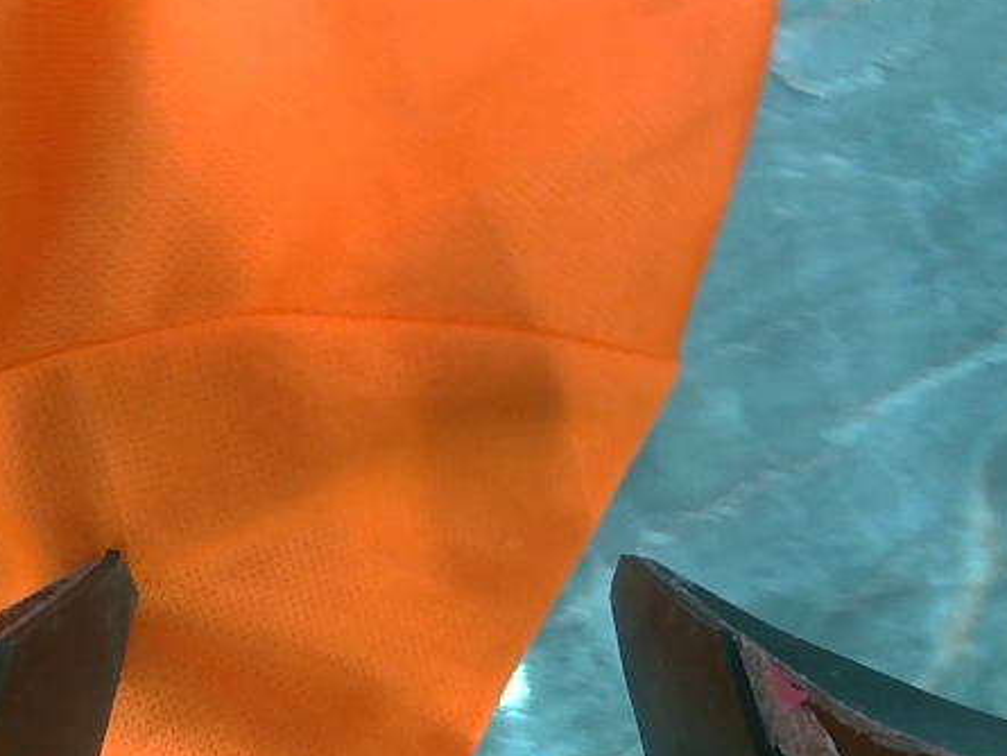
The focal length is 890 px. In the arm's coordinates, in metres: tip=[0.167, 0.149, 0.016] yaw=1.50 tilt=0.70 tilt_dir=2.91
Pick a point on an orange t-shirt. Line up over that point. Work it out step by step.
Orange t-shirt: at (250, 252)
Spot straight below the gripper: (361, 568)
Error right in the image ≈ -0.018 m
Error up in the image ≈ 0.054 m
Image right, in the arm's axes = (cos(yaw), sin(yaw)) = (cos(1.50), sin(1.50)) = (0.071, 0.997)
Image up, in the arm's axes = (-sin(yaw), cos(yaw)) = (-0.997, 0.071)
Move = error right · image right + error up · image up = -0.018 · (0.071, 0.997) + 0.054 · (-0.997, 0.071) = (-0.055, -0.014) m
Target = tip + move = (0.167, 0.149) + (-0.055, -0.014) = (0.112, 0.135) m
Distance to move = √((-0.055)² + (-0.014)²) = 0.057 m
Lined up before moving (within 0.02 m)? 0.057 ≥ 0.02, so no
